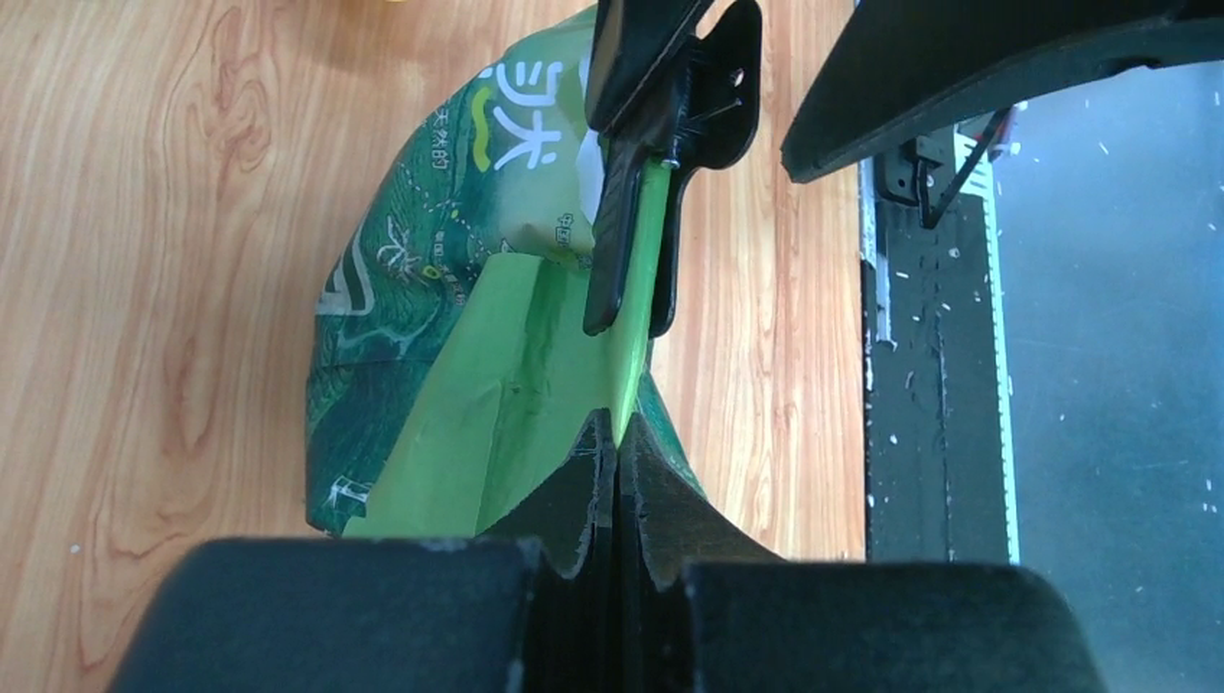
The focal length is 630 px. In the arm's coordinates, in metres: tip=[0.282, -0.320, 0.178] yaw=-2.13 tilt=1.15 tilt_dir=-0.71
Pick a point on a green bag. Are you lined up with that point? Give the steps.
Green bag: pixel (461, 374)
Where the gripper would land if it went straight down: (502, 461)
Gap right in the picture ≈ -0.034 m
Gap up in the picture ≈ 0.015 m
Picture right, in the arm's axes = (cos(yaw), sin(yaw)) = (cos(-2.13), sin(-2.13)) = (-0.531, -0.848)
Picture up, in the arm's axes = (-sin(yaw), cos(yaw)) = (0.848, -0.531)
Move = gap right × picture right + gap up × picture up = -0.034 × (-0.531, -0.848) + 0.015 × (0.848, -0.531) = (0.031, 0.021) m
Goal = tip + move = (0.282, -0.320) + (0.031, 0.021) = (0.313, -0.299) m
Length of the move = √(0.031² + 0.021²) = 0.037 m
Lined up (within 0.02 m)? 0.037 ≥ 0.02, so no
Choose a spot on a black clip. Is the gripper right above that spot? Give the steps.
Black clip: pixel (686, 114)
Where the gripper would land if it went straight down: (502, 461)
Gap right in the picture ≈ 0.001 m
Gap up in the picture ≈ 0.061 m
Picture right, in the arm's axes = (cos(yaw), sin(yaw)) = (cos(-2.13), sin(-2.13)) = (-0.531, -0.848)
Picture up, in the arm's axes = (-sin(yaw), cos(yaw)) = (0.848, -0.531)
Move = gap right × picture right + gap up × picture up = 0.001 × (-0.531, -0.848) + 0.061 × (0.848, -0.531) = (0.051, -0.033) m
Goal = tip + move = (0.282, -0.320) + (0.051, -0.033) = (0.333, -0.353) m
Length of the move = √(0.051² + (-0.033)²) = 0.061 m
Lined up (within 0.02 m)? 0.061 ≥ 0.02, so no
